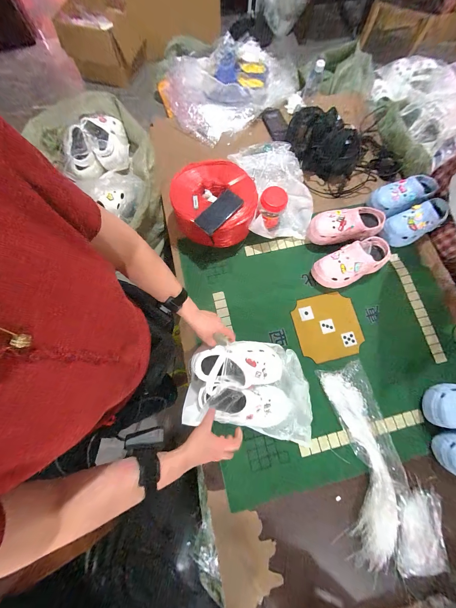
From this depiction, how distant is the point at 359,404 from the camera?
0.656 metres

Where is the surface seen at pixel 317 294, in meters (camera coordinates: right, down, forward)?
(0.315, -0.034, 0.783)

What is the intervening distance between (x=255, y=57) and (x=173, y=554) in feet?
6.642

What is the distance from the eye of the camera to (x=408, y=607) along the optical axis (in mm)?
595

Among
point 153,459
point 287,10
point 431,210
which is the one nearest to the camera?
point 153,459

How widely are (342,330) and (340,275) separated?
7.25 inches

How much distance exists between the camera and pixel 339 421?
27.01 inches

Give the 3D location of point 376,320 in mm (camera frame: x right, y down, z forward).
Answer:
(514, 56, 769)

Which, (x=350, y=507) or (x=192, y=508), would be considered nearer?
(x=350, y=507)

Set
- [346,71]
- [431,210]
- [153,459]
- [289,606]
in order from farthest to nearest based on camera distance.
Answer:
[346,71], [431,210], [289,606], [153,459]

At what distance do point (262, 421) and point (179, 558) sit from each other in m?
0.734

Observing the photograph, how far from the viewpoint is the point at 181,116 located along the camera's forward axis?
92.8 centimetres

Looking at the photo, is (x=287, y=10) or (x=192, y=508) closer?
(x=192, y=508)

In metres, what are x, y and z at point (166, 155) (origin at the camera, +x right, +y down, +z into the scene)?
(-0.287, -0.696, 1.043)

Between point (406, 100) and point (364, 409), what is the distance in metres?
1.344

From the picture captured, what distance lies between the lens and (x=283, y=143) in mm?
908

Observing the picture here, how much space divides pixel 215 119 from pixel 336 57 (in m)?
0.789

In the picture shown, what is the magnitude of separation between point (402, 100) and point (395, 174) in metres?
0.442

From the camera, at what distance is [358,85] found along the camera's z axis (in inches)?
42.38

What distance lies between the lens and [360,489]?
25.27 inches

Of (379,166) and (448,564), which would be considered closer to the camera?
(448,564)

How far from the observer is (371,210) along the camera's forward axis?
2.565 ft

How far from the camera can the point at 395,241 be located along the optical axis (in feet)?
2.639
